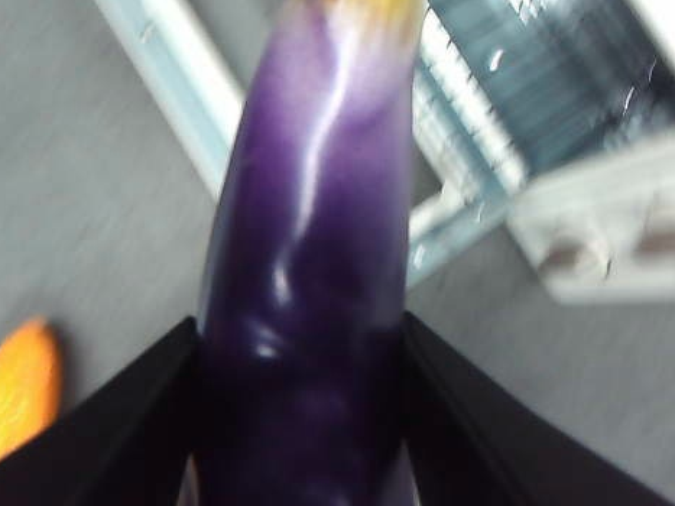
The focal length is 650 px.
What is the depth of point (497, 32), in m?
0.424
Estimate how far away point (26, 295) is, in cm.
37.4
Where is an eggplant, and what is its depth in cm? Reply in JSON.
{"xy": [298, 448], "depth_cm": 9.1}
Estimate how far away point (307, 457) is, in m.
0.091
